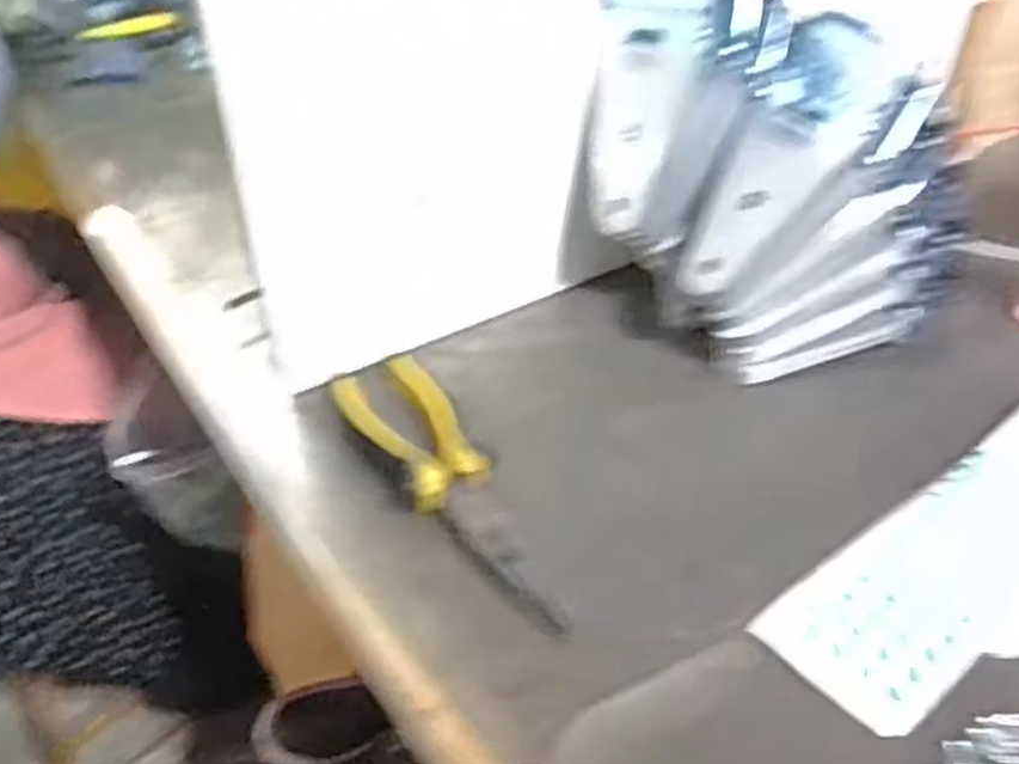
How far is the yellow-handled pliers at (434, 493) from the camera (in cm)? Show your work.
Opposite edges: (382, 365), (563, 638)
True size across the view ≈ 15.6 cm
Apparent size = √((563 - 382)² + (638 - 365)²) = 328 px
Focal length ≈ 930 px
Depth = focal length · true size / apparent size = 930 · 15.6 / 328 = 44.2 cm
